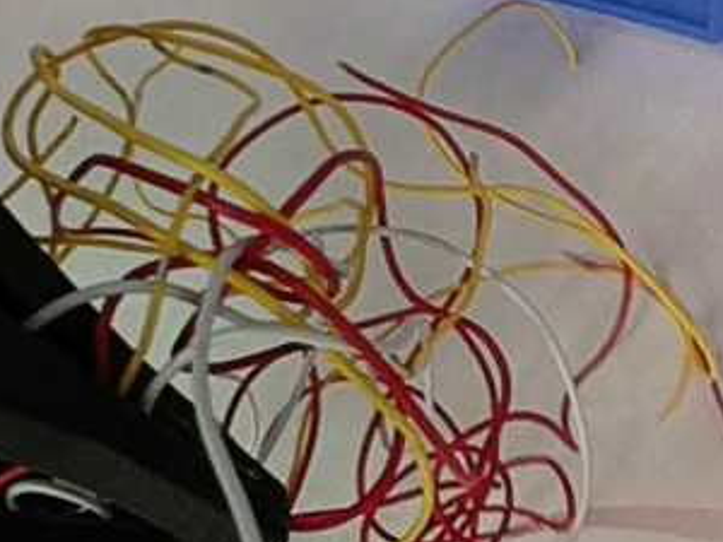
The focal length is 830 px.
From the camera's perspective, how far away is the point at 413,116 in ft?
0.925

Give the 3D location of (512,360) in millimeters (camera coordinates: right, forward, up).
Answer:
(46, 249, -26)

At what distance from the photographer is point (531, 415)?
9.52 inches

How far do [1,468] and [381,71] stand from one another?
0.211 metres

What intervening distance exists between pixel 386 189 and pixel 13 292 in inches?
7.18

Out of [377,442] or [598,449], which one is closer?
[598,449]

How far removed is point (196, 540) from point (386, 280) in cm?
16.6

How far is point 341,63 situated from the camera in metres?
0.298

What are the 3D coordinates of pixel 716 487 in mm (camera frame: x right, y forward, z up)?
(103, 217, -59)

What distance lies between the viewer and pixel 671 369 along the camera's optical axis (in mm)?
231

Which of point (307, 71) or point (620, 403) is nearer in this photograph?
point (620, 403)

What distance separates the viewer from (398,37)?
293 millimetres

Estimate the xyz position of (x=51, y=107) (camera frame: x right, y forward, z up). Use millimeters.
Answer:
(-136, 349, 76)

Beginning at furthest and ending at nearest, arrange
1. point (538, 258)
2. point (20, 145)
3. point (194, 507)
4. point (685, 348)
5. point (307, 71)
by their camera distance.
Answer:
point (20, 145) > point (307, 71) > point (538, 258) > point (685, 348) > point (194, 507)

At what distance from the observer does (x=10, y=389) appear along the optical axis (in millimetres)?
93

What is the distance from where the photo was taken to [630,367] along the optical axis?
0.235 meters

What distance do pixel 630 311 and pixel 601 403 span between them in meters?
0.029

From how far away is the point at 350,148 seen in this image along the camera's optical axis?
0.939 feet

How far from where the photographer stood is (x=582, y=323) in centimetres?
24.4

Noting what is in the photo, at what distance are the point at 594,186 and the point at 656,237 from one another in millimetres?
25

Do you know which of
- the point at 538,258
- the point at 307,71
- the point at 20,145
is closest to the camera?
the point at 538,258

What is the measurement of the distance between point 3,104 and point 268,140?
151mm

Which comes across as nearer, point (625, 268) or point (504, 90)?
point (625, 268)
